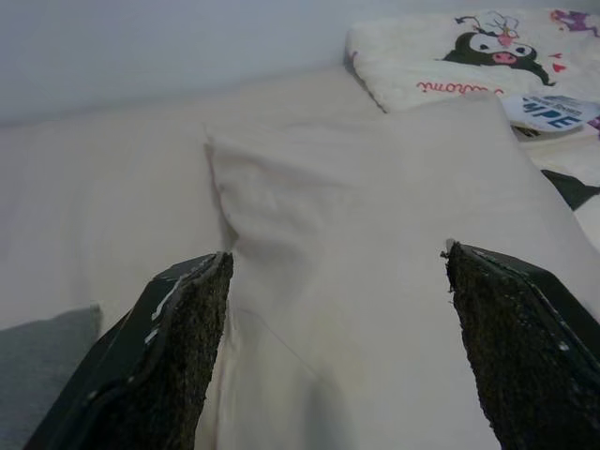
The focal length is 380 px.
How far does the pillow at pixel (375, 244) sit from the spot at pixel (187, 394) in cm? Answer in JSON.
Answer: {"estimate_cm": 21.3}
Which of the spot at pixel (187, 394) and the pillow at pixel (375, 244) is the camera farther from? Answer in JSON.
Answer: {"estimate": "pillow at pixel (375, 244)"}
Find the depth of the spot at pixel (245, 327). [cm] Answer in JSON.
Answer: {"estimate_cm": 30.2}
